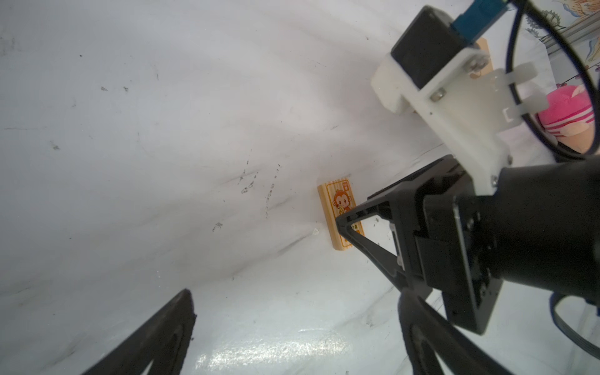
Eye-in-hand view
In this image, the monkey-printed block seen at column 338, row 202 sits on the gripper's right.
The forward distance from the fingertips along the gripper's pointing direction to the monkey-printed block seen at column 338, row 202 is 0.107 m.
